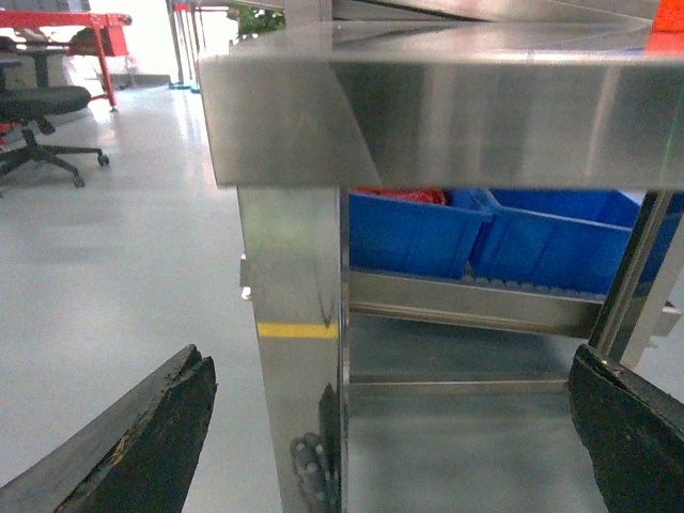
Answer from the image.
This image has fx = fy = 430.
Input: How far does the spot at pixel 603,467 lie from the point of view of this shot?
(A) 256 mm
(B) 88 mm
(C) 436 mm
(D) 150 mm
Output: (B)
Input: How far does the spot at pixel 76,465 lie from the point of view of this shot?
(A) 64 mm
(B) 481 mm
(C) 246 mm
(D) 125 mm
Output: (A)
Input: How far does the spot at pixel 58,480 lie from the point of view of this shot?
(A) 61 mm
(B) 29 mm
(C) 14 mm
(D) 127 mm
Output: (A)
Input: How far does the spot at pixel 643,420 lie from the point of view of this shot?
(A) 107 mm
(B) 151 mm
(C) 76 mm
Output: (C)
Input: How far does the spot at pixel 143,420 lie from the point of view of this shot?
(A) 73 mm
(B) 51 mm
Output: (A)
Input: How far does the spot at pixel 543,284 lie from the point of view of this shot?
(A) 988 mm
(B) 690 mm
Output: (A)
